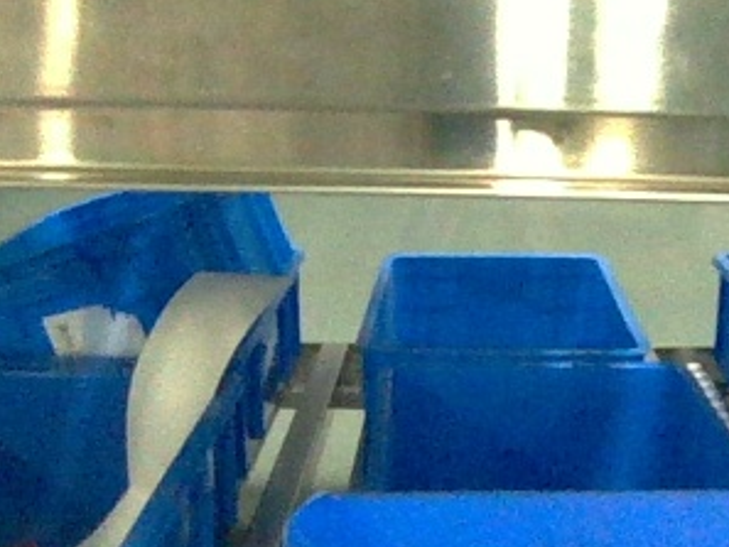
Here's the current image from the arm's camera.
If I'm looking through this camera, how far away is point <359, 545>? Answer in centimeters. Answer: In camera coordinates, point <359, 545> has a depth of 6.5 centimeters.
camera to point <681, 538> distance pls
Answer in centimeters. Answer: From where the picture was taken, point <681, 538> is about 6.4 centimeters away.
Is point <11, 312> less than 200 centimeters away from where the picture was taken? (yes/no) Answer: yes
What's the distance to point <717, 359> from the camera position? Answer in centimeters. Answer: Point <717, 359> has a depth from the camera of 129.7 centimeters.
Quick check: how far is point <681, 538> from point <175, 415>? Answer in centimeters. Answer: As the crow flies, point <681, 538> to point <175, 415> is 93.7 centimeters.
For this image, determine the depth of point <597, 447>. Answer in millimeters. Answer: Measured from the camera, point <597, 447> is 1041 millimeters away.
